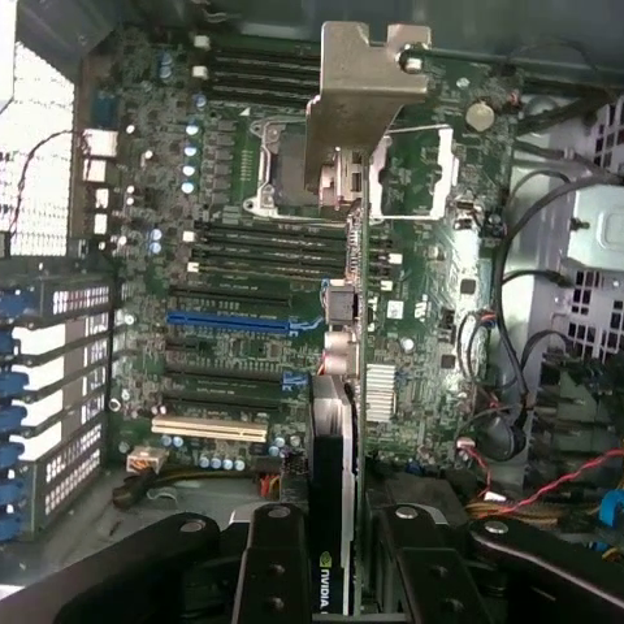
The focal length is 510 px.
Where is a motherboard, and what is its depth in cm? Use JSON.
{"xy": [246, 265], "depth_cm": 37.9}
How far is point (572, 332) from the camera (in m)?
0.387
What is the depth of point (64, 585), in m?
0.079
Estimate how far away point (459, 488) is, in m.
0.366
